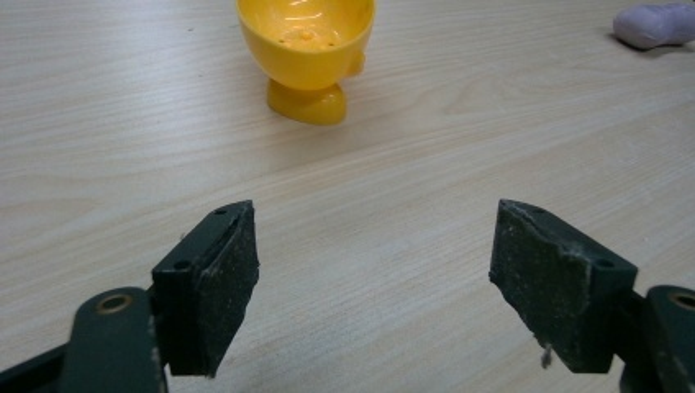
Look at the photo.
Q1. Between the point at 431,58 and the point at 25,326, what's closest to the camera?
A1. the point at 25,326

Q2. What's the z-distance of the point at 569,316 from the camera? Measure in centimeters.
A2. roughly 7 centimetres

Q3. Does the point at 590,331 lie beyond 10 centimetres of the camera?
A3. no

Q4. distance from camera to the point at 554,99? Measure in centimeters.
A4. roughly 28 centimetres

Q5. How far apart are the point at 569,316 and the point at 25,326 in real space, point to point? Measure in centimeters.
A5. roughly 16 centimetres

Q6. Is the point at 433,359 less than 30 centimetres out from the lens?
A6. yes

